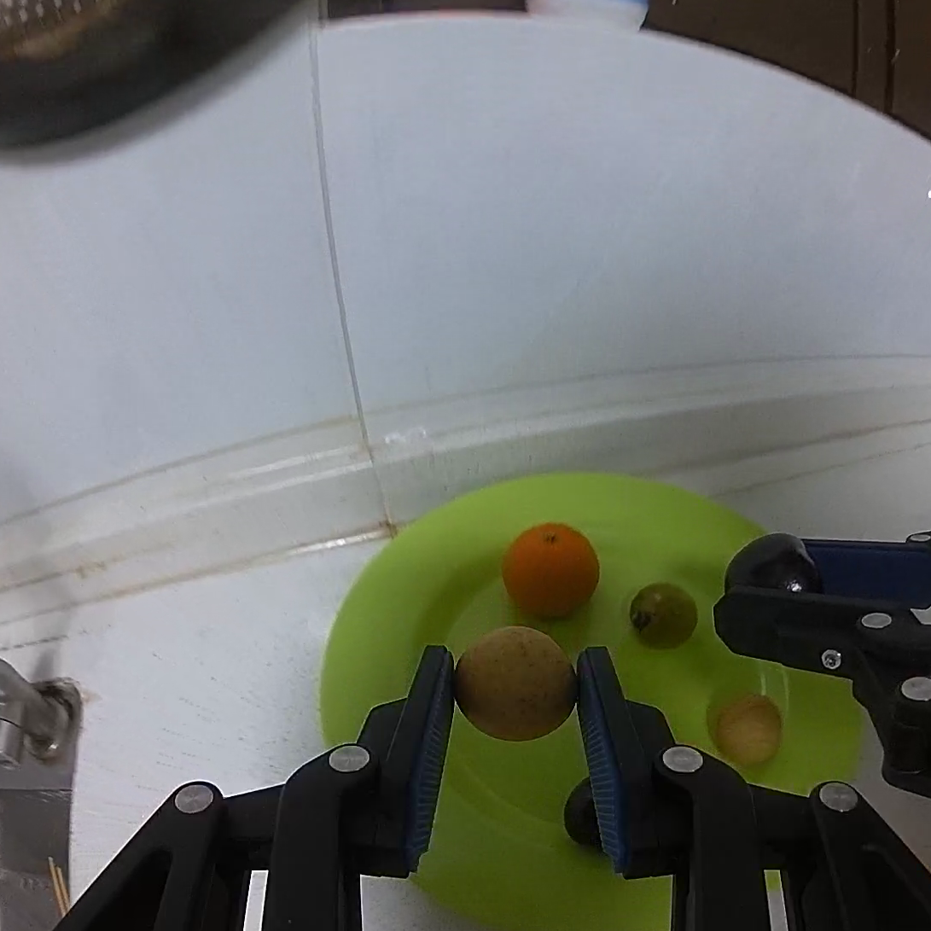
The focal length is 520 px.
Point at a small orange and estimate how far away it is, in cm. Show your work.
Pixel: (551, 570)
Opposite edges: (511, 599), (588, 541)
Apparent span = √((588 - 511)² + (599 - 541)²) = 96 px
Actual span ≈ 4.0 cm
Depth = focal length · actual span / apparent span = 520 · 4.0 / 96 = 21.7 cm
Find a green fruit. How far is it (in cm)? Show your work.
Pixel: (665, 609)
Opposite edges: (663, 583), (663, 648)
Apparent span = 648 - 583 = 65 px
Actual span ≈ 2.7 cm
Depth = focal length · actual span / apparent span = 520 · 2.7 / 65 = 21.6 cm
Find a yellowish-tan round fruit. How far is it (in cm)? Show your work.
Pixel: (513, 682)
Opposite edges: (515, 626), (515, 740)
Apparent span = 740 - 626 = 114 px
Actual span ≈ 2.5 cm
Depth = focal length · actual span / apparent span = 520 · 2.5 / 114 = 11.4 cm
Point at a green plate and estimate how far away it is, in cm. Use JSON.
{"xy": [503, 864], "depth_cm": 14.3}
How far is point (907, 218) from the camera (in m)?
0.24
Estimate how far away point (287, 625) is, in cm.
23.0
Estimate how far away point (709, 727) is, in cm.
18.5
